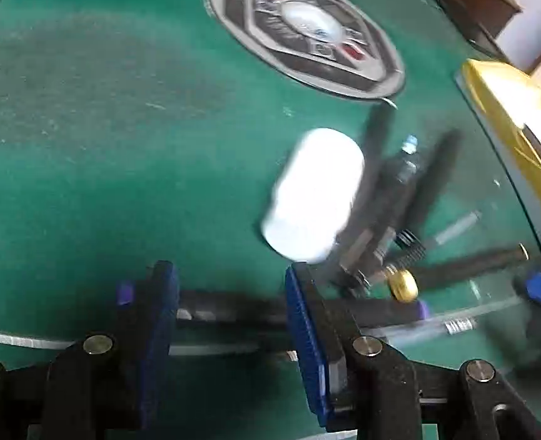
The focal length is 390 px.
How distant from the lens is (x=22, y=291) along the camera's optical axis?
0.13 metres

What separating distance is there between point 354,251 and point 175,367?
0.09 m

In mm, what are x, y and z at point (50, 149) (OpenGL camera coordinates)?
(-104, 32, -159)

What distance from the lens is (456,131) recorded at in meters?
0.29

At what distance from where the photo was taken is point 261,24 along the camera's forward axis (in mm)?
276

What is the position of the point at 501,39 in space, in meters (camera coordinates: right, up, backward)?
(1.136, 0.805, -1.441)

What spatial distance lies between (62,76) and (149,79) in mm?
52

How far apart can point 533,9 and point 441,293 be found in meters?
1.79

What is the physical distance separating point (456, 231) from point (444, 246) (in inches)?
0.91

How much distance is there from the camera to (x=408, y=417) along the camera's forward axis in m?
0.06

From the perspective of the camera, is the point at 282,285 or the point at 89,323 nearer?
the point at 89,323

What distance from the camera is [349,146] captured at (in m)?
0.19

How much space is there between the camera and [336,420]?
71mm

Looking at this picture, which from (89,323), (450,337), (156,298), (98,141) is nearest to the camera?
(156,298)

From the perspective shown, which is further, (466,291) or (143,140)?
(466,291)

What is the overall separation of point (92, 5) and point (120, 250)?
184 millimetres

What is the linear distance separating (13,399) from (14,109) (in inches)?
6.17

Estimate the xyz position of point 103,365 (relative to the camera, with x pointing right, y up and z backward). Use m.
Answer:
(-0.034, -0.032, -0.072)

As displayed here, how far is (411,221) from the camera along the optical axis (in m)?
0.21

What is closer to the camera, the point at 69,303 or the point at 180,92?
the point at 69,303

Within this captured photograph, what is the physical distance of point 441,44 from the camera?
42.6 cm

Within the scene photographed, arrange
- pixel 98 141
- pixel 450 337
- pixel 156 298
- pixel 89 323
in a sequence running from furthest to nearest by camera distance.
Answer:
pixel 450 337 → pixel 98 141 → pixel 89 323 → pixel 156 298

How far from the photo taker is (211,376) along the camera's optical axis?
0.14 metres
